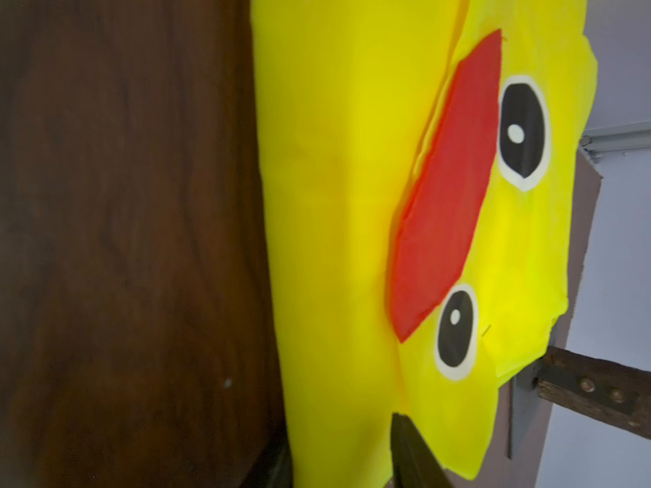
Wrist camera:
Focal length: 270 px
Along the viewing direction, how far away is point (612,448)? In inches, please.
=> About 14.9 in
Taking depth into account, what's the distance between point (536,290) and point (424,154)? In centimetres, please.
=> About 15.4 cm
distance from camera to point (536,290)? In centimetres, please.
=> About 17.4 cm
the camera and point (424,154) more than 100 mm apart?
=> No
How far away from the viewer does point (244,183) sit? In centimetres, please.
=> About 7.9 cm
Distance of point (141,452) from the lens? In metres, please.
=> About 0.070 m
